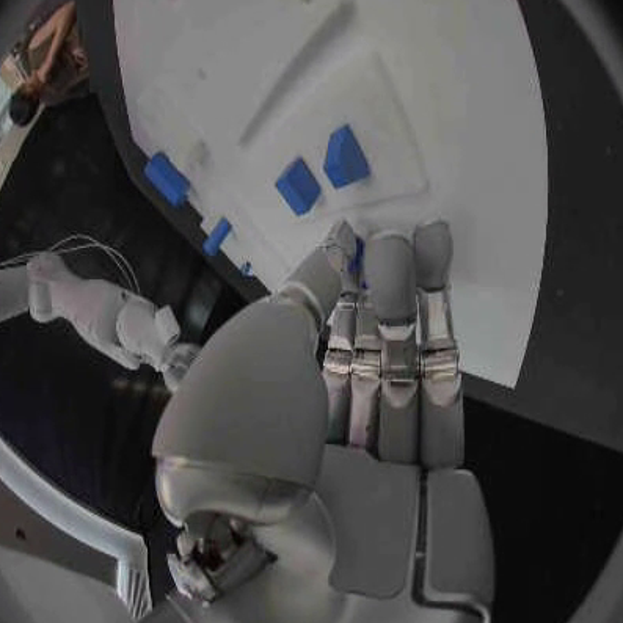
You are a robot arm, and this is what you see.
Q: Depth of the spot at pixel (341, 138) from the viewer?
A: 0.075 meters
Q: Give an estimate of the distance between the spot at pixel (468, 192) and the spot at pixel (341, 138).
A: 0.056 meters
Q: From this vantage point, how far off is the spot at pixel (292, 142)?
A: 0.099 meters
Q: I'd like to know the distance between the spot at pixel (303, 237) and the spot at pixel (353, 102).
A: 0.114 meters
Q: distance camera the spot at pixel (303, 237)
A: 0.178 meters
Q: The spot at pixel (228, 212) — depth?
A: 0.204 meters
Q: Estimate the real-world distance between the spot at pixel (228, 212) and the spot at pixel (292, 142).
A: 0.131 meters
